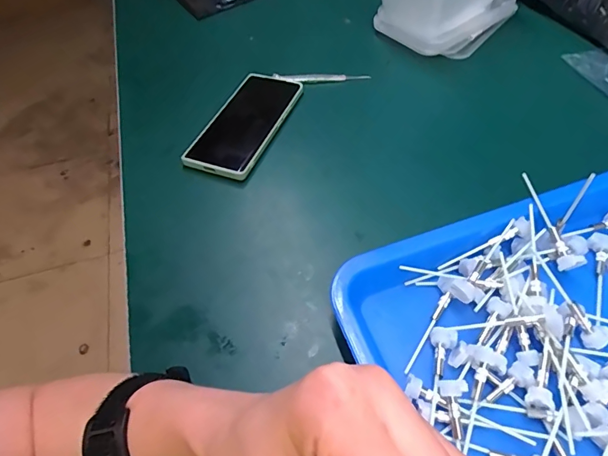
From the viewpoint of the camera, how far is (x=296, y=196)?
0.398 meters

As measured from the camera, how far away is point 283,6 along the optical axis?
574 millimetres

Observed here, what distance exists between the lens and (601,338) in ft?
0.965

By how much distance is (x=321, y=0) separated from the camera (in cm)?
59.3

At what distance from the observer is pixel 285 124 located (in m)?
0.451

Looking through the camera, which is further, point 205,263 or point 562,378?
point 205,263

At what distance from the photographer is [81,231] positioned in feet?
3.403

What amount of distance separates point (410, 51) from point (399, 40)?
19mm

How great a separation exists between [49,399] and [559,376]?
32.7 centimetres

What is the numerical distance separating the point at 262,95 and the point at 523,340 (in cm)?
34.7

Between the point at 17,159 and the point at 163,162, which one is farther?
the point at 17,159

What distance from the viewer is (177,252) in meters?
0.372

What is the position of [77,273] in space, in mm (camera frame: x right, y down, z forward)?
(-555, 110, 1017)

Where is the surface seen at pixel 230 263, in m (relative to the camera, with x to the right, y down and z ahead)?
(-0.065, 0.031, 0.367)

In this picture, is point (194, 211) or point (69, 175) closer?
point (194, 211)

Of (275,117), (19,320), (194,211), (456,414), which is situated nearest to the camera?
(456,414)

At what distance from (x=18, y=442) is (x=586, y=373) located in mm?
352

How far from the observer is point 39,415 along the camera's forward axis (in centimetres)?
24.8

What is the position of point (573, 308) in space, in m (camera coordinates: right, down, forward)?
(0.192, 0.058, 0.298)

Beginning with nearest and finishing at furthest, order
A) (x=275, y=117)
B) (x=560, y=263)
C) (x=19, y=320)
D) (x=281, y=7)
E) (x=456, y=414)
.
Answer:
(x=456, y=414) → (x=560, y=263) → (x=275, y=117) → (x=281, y=7) → (x=19, y=320)

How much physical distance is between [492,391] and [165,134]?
38.4 centimetres

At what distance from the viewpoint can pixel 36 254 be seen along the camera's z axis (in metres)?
1.006

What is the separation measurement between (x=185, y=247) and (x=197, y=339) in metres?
0.090
